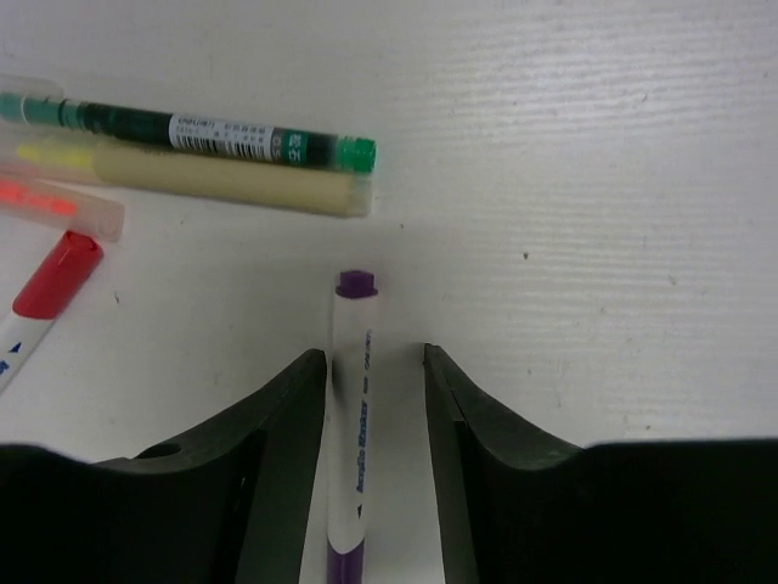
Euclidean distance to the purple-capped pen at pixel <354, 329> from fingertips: 1.1 centimeters.
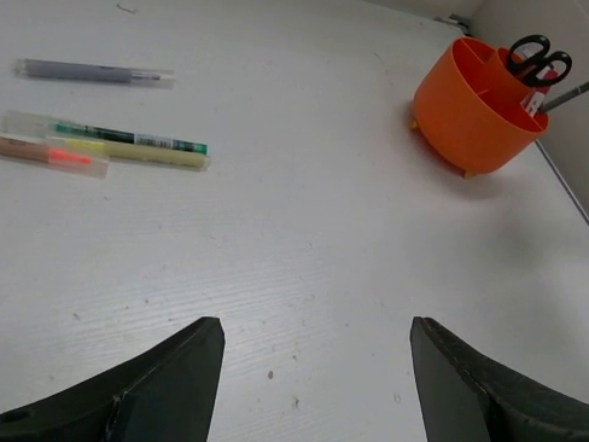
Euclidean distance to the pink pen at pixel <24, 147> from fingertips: 28.3 centimeters.
